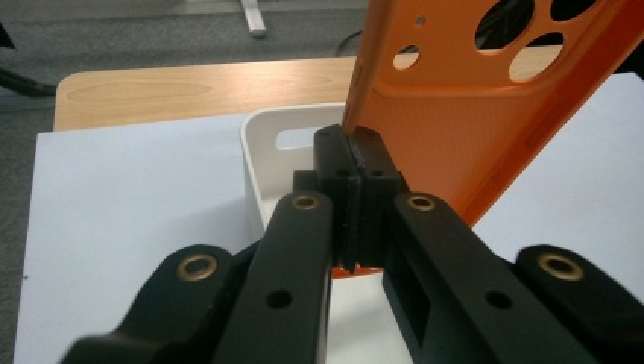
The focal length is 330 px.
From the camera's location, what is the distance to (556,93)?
124 mm

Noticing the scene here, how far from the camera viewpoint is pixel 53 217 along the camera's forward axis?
238 mm

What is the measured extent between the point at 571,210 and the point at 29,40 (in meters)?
1.66

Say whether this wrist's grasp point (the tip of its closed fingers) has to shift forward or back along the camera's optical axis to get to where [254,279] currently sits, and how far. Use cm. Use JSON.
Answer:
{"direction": "back", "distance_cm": 5.1}

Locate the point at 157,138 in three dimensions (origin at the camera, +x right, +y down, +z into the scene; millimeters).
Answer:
(-147, -39, 293)

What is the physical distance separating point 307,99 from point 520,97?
11.28 inches

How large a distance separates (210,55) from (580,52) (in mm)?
1410

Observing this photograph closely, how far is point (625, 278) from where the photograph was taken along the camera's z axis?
0.32 metres

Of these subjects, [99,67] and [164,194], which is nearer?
[164,194]

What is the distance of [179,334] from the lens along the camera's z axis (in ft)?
0.16

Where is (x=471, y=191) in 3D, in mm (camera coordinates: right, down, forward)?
(77, 5, 170)

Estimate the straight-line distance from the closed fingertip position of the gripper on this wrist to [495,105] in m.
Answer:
0.07

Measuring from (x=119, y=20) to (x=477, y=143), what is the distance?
1608mm

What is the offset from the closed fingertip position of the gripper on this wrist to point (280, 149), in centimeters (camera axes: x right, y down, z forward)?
(-3.6, -2.0, 14.1)

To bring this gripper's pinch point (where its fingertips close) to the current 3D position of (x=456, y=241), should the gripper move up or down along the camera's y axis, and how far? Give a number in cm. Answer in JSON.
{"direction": "down", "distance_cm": 1.7}

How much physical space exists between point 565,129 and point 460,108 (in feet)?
1.31

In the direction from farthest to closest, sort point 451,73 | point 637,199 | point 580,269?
point 637,199 > point 451,73 > point 580,269

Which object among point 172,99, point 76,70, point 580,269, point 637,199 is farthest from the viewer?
point 76,70

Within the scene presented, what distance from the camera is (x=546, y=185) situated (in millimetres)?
361

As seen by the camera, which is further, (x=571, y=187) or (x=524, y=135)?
(x=571, y=187)

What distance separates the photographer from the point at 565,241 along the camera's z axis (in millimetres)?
325

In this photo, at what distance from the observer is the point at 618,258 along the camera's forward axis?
1.076 ft

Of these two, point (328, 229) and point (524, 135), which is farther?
point (524, 135)

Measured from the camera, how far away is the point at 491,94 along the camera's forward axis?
0.12m

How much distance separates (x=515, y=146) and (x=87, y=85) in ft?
1.28

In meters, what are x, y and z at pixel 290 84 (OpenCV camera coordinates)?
(-0.038, -0.118, 0.395)

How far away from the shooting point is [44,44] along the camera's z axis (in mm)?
1192
